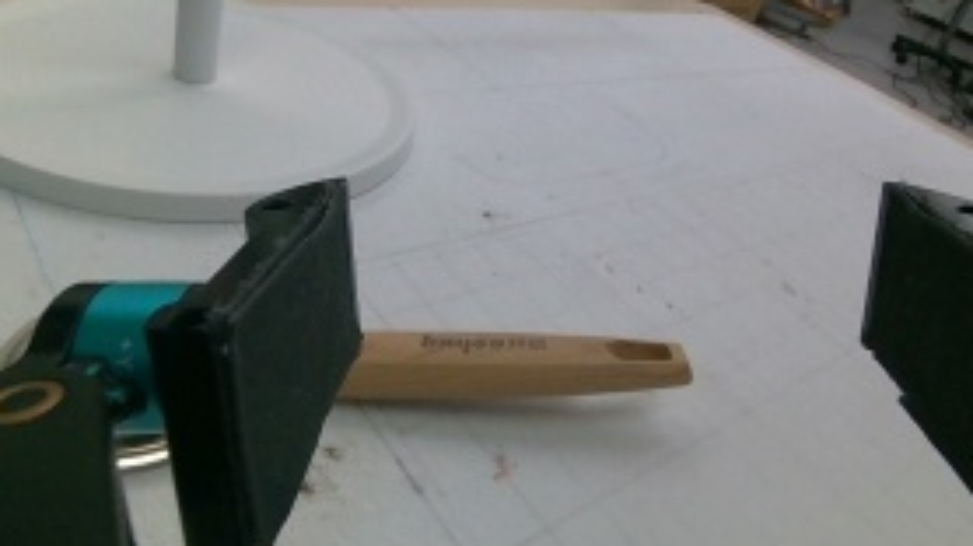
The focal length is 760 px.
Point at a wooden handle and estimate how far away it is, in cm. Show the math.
Pixel: (418, 365)
Endpoints: (516, 334), (516, 397)
Size in pixels = 397 - 334 = 63 px
Physical size ≈ 1.9 cm
Distance = focal length × physical size / size in pixels = 760 × 1.9 / 63 = 22.9 cm
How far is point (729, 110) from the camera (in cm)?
54.9
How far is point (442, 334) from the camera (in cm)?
23.1
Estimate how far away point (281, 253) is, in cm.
7.7
